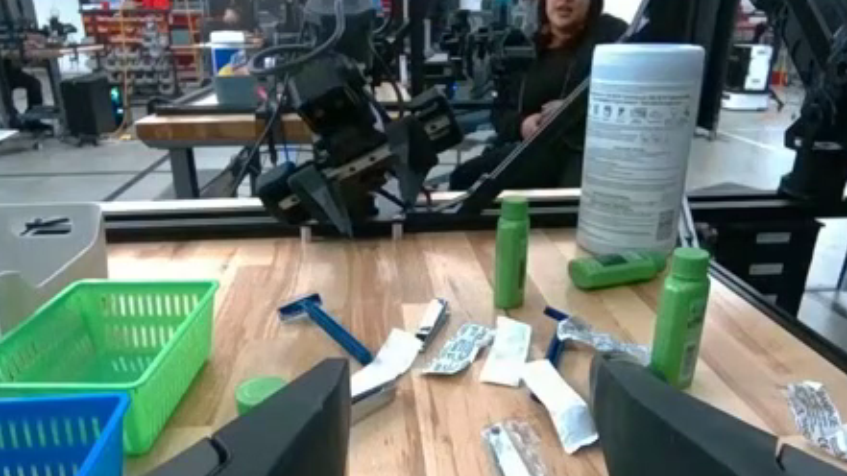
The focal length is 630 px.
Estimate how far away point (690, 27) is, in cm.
68.0
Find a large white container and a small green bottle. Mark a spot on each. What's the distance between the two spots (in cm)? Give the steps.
Large white container: at (646, 73), depth ≈ 60.5 cm
Small green bottle: at (684, 288), depth ≈ 40.0 cm
Offset across the image ≈ 21.6 cm
Depth offset = 60.5 - 40.0 = 20.5 cm
Distance = √(offset across the image² + depth offset²) = √(21.6² + 20.5²) = 29.8 cm
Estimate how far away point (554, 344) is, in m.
0.48
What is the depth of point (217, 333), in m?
0.52
